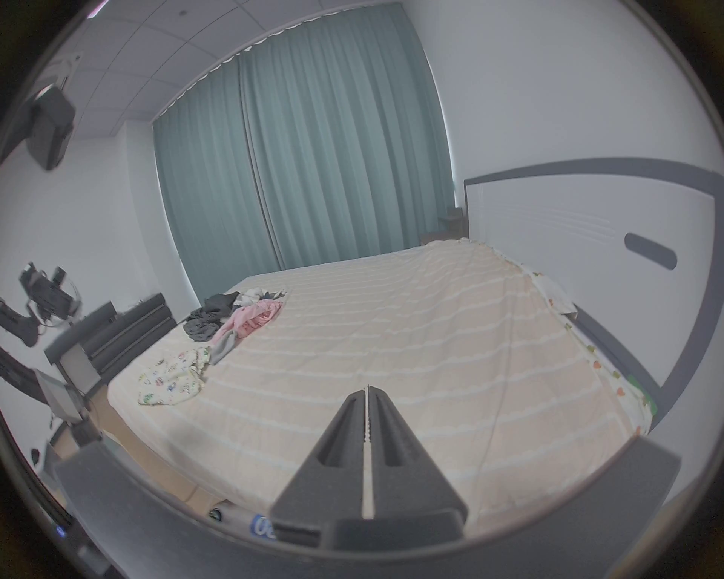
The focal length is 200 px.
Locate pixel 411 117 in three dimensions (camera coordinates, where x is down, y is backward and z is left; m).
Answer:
(-1.446, -1.285, -0.420)

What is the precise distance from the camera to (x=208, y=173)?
1.566 metres

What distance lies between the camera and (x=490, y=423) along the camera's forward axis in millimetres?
257

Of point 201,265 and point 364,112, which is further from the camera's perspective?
point 201,265

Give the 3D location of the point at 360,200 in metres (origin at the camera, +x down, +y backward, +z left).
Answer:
(-0.769, -1.610, 0.009)

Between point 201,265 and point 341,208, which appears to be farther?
point 201,265

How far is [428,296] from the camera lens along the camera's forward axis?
2.230 feet

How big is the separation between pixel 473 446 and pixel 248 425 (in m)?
0.445

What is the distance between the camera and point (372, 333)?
0.602m

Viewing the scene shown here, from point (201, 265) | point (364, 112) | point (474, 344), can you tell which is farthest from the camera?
point (201, 265)

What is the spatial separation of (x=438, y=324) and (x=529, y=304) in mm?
262

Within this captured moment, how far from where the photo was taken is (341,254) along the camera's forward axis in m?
1.835

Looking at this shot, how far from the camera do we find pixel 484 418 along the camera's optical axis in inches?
10.58

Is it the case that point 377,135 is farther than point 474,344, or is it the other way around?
point 377,135

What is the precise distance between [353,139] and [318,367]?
170.8 cm

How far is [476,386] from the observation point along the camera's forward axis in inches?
12.94

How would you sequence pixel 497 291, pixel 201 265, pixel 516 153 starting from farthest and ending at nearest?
pixel 201 265
pixel 516 153
pixel 497 291

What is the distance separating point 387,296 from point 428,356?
392mm

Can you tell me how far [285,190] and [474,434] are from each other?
79.13 inches

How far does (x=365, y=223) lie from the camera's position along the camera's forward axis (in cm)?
169.2

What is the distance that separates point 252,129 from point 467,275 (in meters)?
2.143

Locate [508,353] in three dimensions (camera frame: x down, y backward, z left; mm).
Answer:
(141, -354, -324)

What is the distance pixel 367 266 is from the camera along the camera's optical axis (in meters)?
1.273
